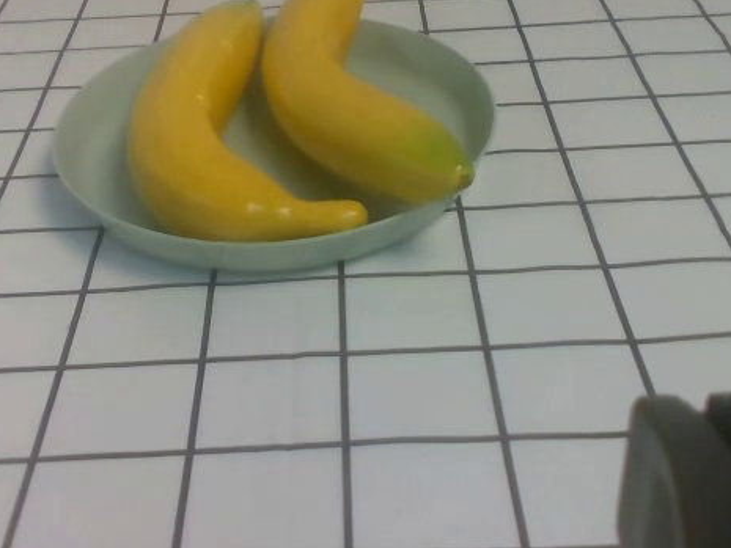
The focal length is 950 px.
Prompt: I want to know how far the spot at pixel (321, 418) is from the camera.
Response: around 30.5 centimeters

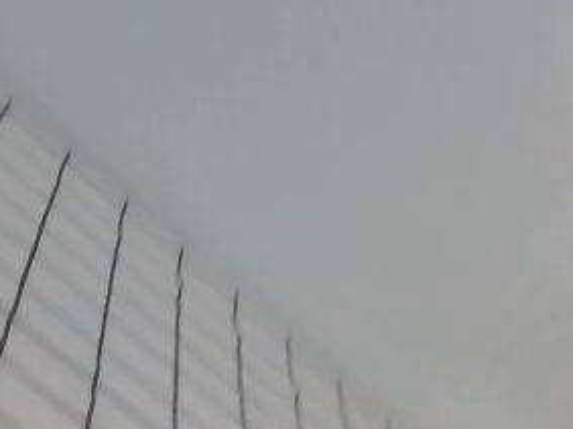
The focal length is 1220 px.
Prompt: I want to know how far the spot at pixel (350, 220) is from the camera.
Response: around 80.3 centimeters

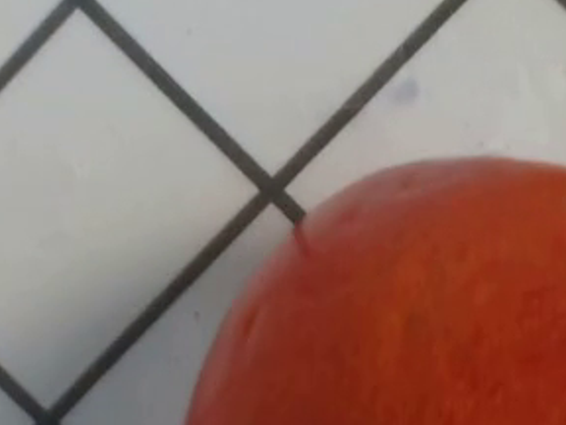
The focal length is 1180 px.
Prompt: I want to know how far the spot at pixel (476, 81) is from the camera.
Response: around 17.4 centimeters

